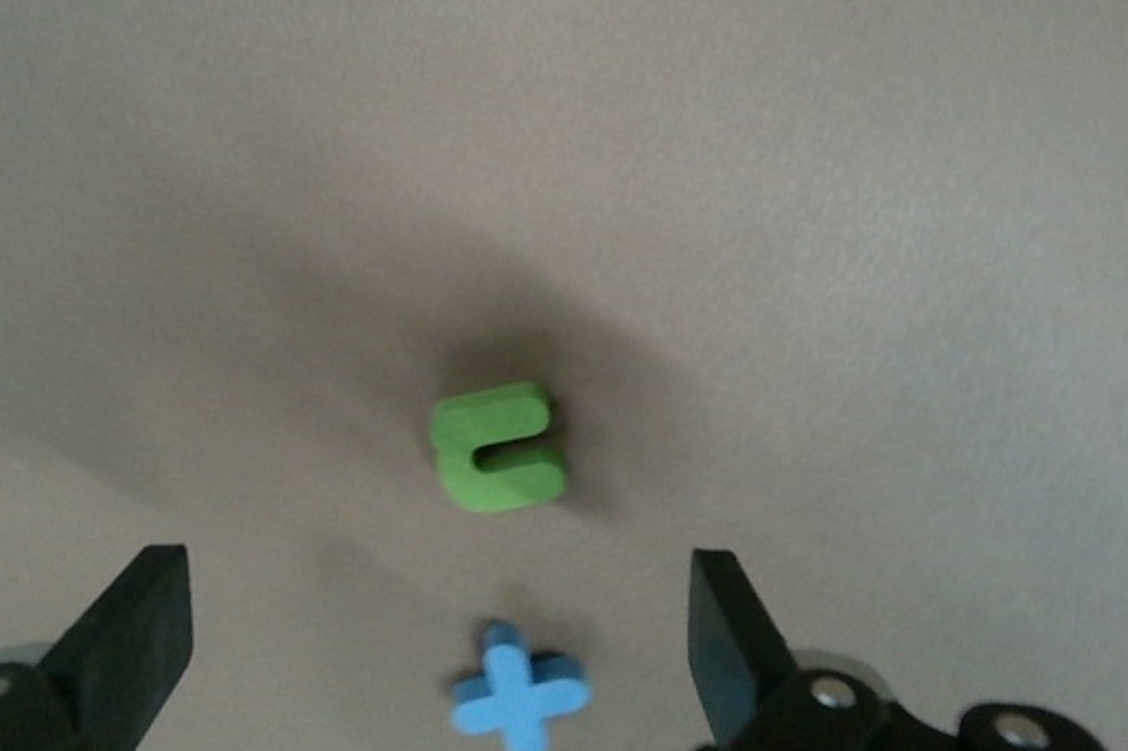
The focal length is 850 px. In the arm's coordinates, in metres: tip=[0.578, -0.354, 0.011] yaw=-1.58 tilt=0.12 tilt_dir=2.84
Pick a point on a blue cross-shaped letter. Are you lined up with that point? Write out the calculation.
Blue cross-shaped letter: at (520, 695)
Where the gripper would land: (447, 550)
Error right in the image ≈ 0.015 m
Error up in the image ≈ -0.030 m
Image right, in the arm's axes = (cos(yaw), sin(yaw)) = (cos(-1.58), sin(-1.58)) = (-0.009, -1.000)
Image up, in the arm's axes = (-sin(yaw), cos(yaw)) = (1.000, -0.009)
Move = error right × image right + error up × image up = 0.015 × (-0.009, -1.000) + (-0.030) × (1.000, -0.009) = (-0.030, -0.015) m
Target = tip + move = (0.578, -0.354) + (-0.030, -0.015) = (0.548, -0.369) m
Length of the move = √((-0.030)² + (-0.015)²) = 0.034 m
Lined up (within 0.02 m)? 0.034 ≥ 0.02, so no
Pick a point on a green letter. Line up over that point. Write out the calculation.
Green letter: at (463, 460)
Where the gripper would land: (447, 550)
Error right in the image ≈ 0.005 m
Error up in the image ≈ 0.024 m
Image right, in the arm's axes = (cos(yaw), sin(yaw)) = (cos(-1.58), sin(-1.58)) = (-0.009, -1.000)
Image up, in the arm's axes = (-sin(yaw), cos(yaw)) = (1.000, -0.009)
Move = error right × image right + error up × image up = 0.005 × (-0.009, -1.000) + 0.024 × (1.000, -0.009) = (0.024, -0.005) m
Target = tip + move = (0.578, -0.354) + (0.024, -0.005) = (0.602, -0.359) m
Length of the move = √(0.024² + (-0.005)²) = 0.025 m
Lined up before the move (within 0.02 m)? 0.025 ≥ 0.02, so no
